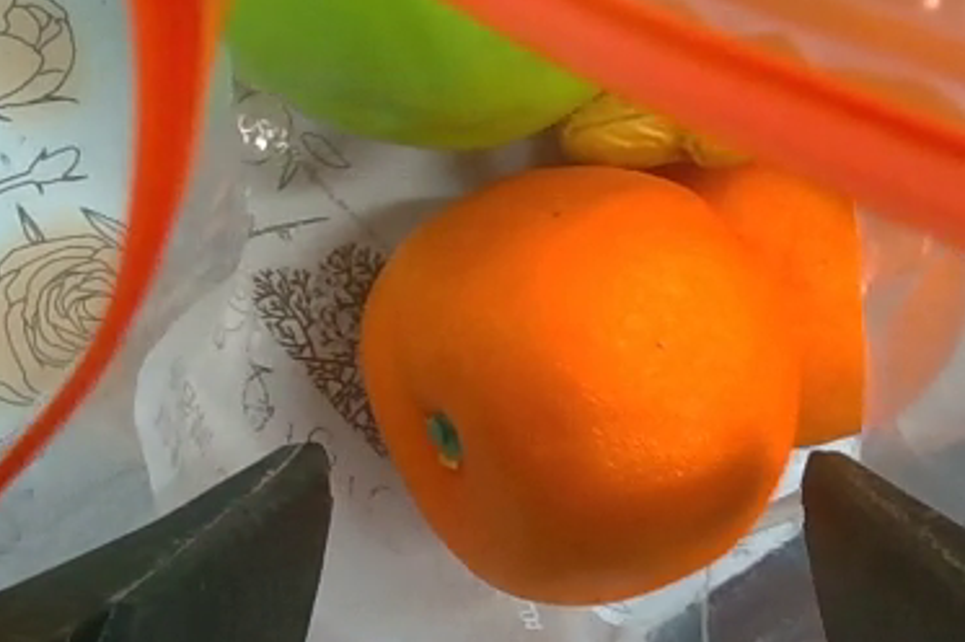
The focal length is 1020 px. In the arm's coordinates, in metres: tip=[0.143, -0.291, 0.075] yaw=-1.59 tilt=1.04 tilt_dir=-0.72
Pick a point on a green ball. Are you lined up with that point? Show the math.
Green ball: at (337, 32)
Spot straight below the gripper: (562, 473)
Offset right in the picture ≈ -0.024 m
Offset up in the picture ≈ 0.062 m
Picture right, in the arm's axes = (cos(yaw), sin(yaw)) = (cos(-1.59), sin(-1.59)) = (-0.019, -1.000)
Picture up, in the arm's axes = (-sin(yaw), cos(yaw)) = (1.000, -0.019)
Move = offset right * picture right + offset up * picture up = -0.024 * (-0.019, -1.000) + 0.062 * (1.000, -0.019) = (0.062, 0.023) m
Goal = tip + move = (0.143, -0.291) + (0.062, 0.023) = (0.205, -0.268) m
Length of the move = sqrt(0.062^2 + 0.023^2) = 0.066 m
Lined up (within 0.02 m)? 0.066 >= 0.02, so no
